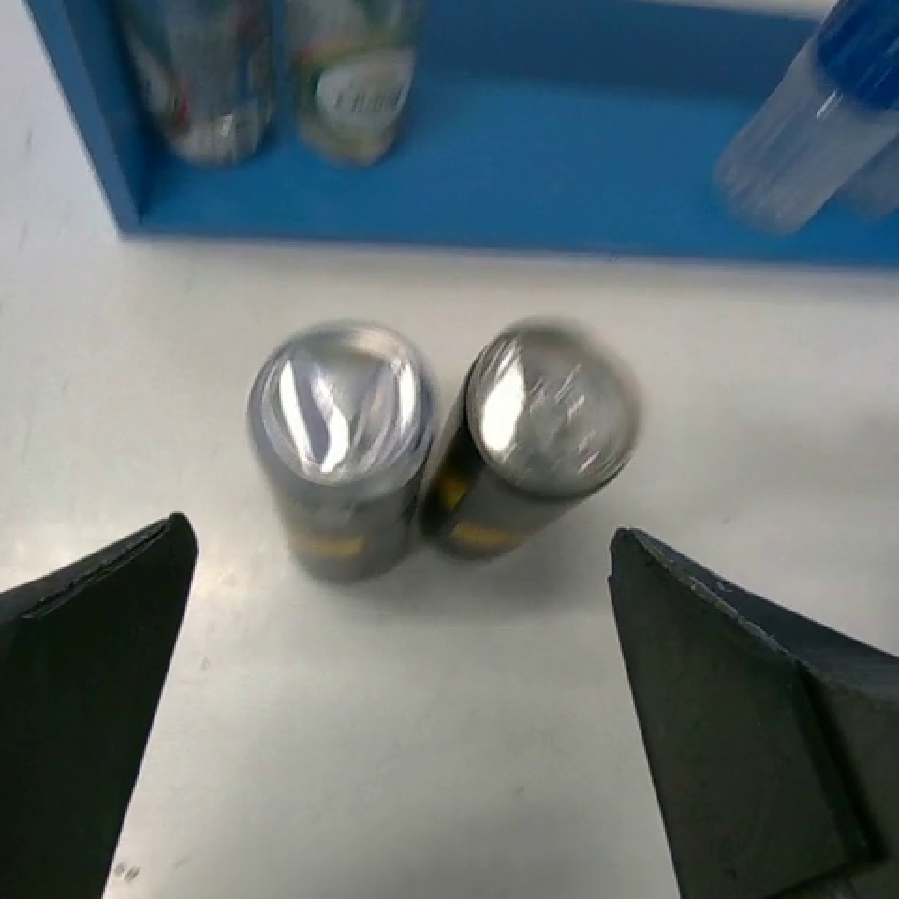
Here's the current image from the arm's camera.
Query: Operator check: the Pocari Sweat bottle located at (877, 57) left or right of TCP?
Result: It's right for the Pocari Sweat bottle located at (877, 57).
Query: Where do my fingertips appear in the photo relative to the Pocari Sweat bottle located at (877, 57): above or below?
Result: The fingertips appear below the Pocari Sweat bottle located at (877, 57) in the photo.
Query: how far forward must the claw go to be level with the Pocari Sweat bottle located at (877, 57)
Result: The Pocari Sweat bottle located at (877, 57) is 26.0cm ahead.
